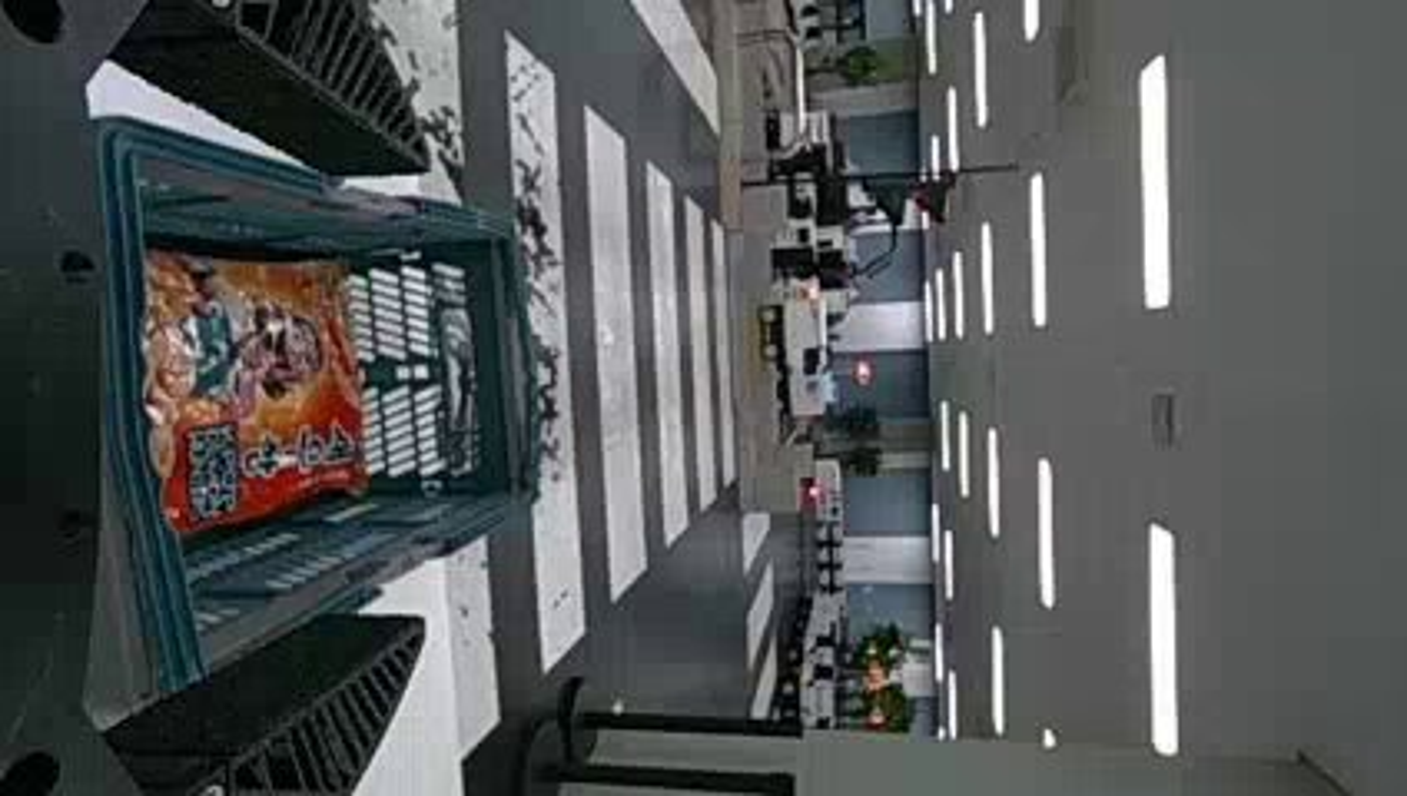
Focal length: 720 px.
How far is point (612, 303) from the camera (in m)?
3.433
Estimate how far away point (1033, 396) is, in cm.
651.3
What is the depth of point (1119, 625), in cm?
447.3
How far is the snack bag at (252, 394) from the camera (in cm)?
42.9
